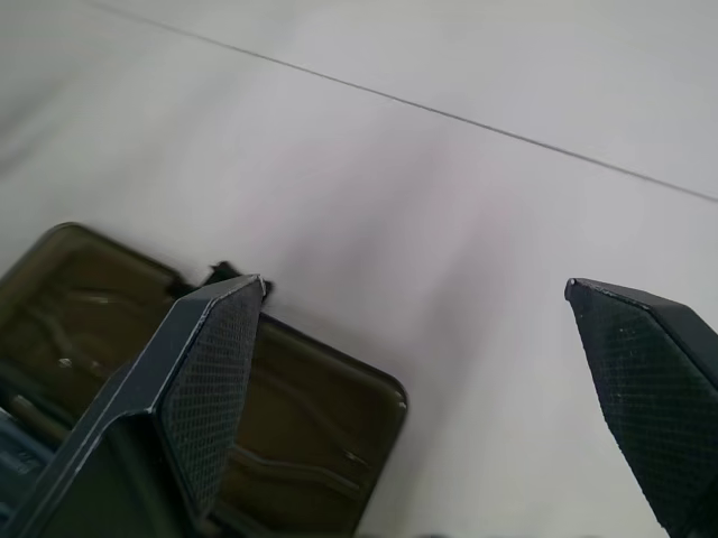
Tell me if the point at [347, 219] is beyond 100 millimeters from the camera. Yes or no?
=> yes
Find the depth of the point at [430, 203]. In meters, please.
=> 0.241 meters
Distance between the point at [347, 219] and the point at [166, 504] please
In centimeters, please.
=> 18.7 centimeters
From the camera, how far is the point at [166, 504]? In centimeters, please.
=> 6.2 centimeters
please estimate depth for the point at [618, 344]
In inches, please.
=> 3.2 inches
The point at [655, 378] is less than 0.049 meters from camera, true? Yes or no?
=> no
